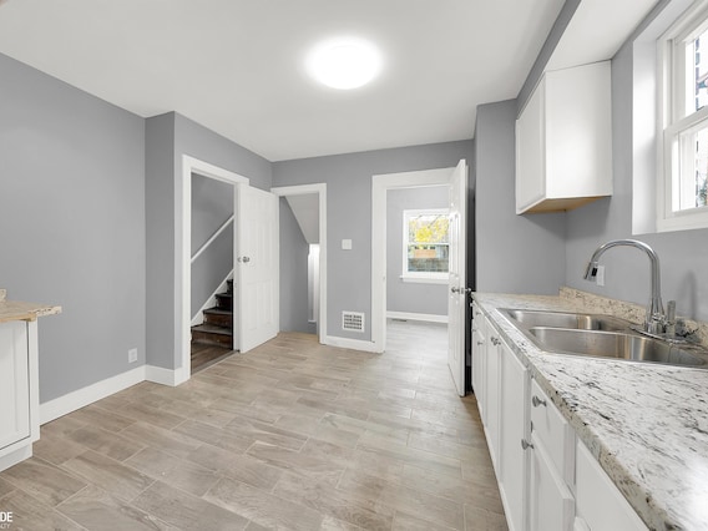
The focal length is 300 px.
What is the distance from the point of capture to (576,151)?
1.82 meters

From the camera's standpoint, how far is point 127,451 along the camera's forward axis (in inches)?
67.5

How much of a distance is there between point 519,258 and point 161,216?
316cm

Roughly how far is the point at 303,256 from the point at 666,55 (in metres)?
4.05

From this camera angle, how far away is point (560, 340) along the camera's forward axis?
144cm

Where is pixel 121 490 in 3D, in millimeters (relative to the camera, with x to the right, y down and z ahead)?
(-1191, 1150, 1435)

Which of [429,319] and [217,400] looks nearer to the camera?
[217,400]

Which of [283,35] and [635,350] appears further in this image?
[283,35]

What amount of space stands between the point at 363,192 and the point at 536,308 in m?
2.35

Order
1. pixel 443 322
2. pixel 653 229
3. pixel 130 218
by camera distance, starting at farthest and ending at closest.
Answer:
pixel 443 322 > pixel 130 218 > pixel 653 229

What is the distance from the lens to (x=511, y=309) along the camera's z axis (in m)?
1.84

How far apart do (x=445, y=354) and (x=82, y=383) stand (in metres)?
3.56

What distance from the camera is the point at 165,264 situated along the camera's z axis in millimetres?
2629

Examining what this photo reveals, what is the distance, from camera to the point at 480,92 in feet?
7.90

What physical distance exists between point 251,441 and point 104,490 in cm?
75

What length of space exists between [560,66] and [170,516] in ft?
10.3

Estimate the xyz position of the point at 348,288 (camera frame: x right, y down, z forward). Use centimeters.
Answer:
(-9, 30, 377)

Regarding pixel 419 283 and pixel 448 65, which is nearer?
pixel 448 65

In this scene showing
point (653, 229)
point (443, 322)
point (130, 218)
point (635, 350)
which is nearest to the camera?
point (635, 350)

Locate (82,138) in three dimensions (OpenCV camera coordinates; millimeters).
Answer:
(-2148, -999, 2203)

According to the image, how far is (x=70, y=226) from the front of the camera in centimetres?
212

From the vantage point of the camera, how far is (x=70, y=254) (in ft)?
6.97

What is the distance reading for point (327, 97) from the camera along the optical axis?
2.43 meters
